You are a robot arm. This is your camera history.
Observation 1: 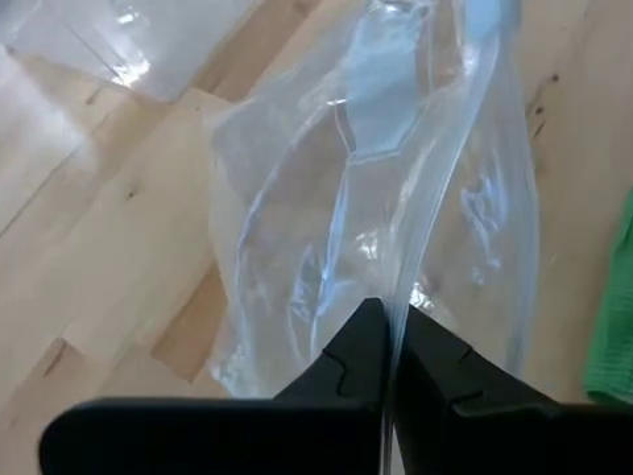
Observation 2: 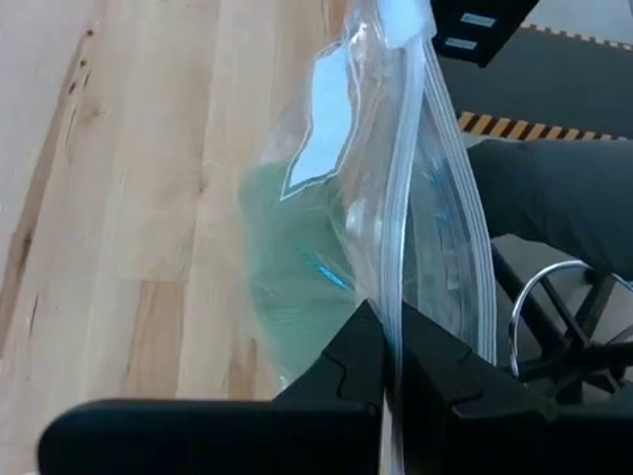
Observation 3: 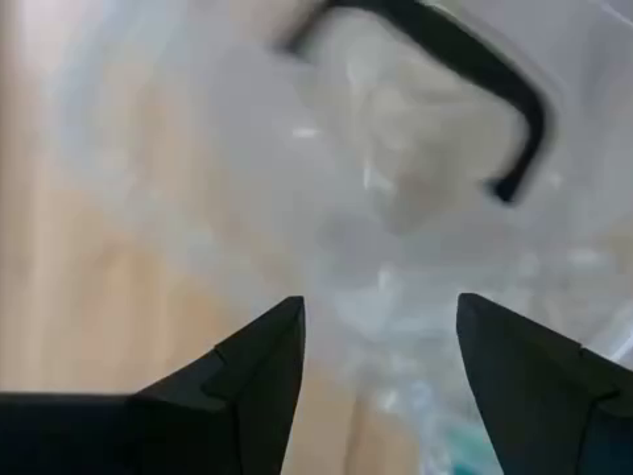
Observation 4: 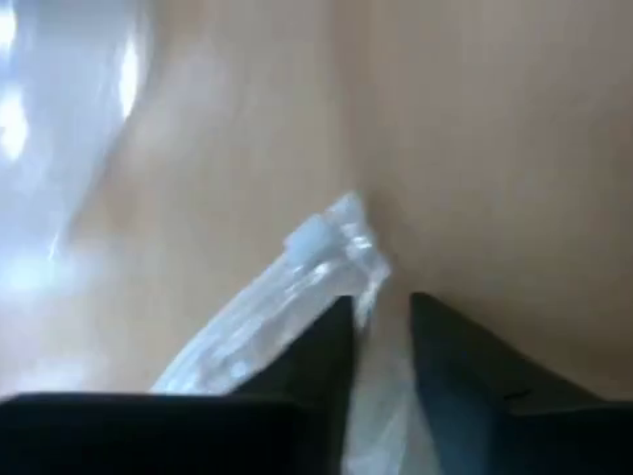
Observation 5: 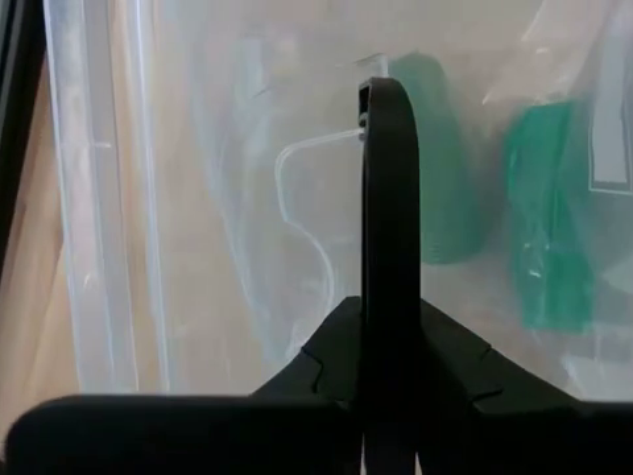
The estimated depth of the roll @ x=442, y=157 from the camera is 25.3cm.
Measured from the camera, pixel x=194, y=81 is 29.9cm away.
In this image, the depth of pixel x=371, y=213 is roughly 7.9cm.
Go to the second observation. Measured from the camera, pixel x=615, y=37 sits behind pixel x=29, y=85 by 136.3cm.
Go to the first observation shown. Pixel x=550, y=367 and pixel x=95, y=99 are 35.2cm apart.
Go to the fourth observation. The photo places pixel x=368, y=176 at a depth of 11.5cm.
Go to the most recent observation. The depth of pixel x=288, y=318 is 30.6cm.
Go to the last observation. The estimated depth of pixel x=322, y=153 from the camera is 27.8cm.
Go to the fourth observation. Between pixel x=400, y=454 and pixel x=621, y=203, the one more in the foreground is pixel x=621, y=203.
